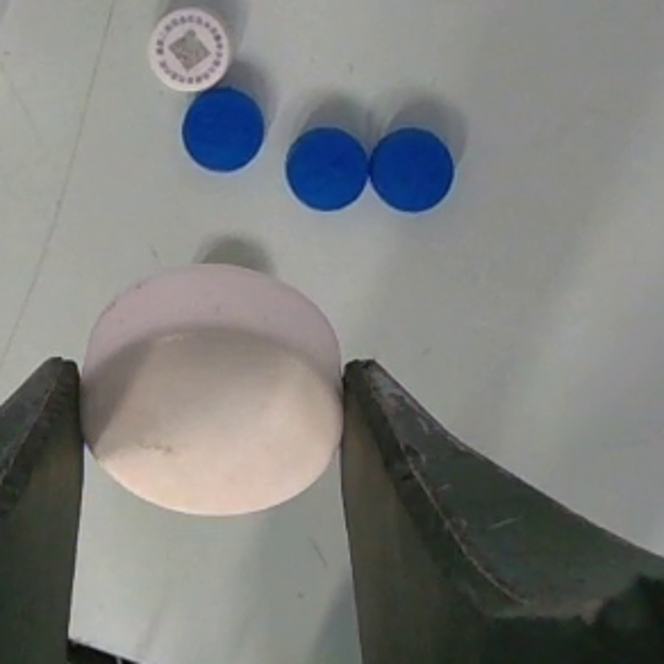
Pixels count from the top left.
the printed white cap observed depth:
13.7 inches.
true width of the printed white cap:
1.1 inches.
